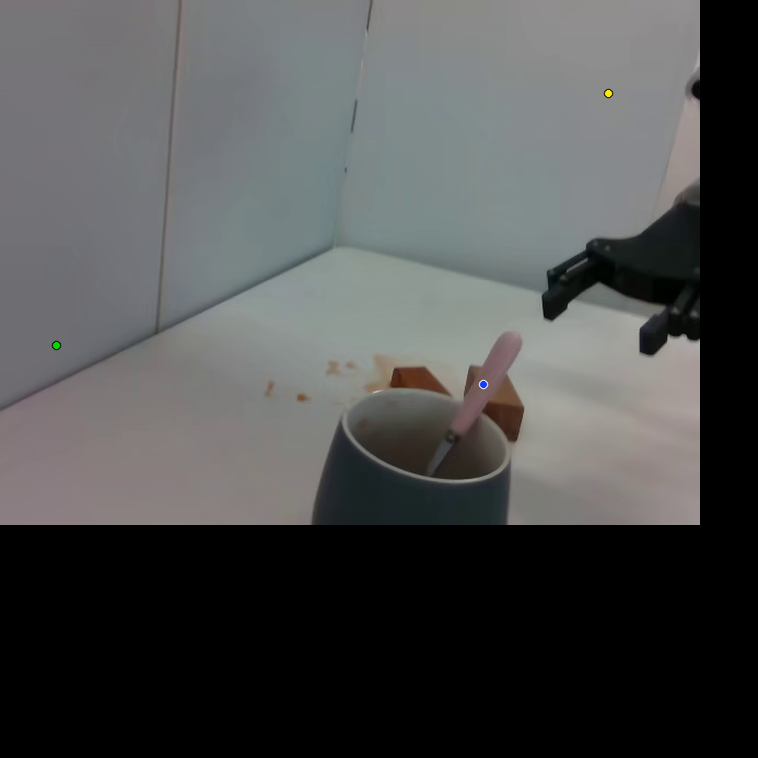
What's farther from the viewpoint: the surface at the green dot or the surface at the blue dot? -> the surface at the green dot
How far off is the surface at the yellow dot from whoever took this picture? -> about 32.5 inches
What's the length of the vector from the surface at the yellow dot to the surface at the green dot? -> about 27.0 inches
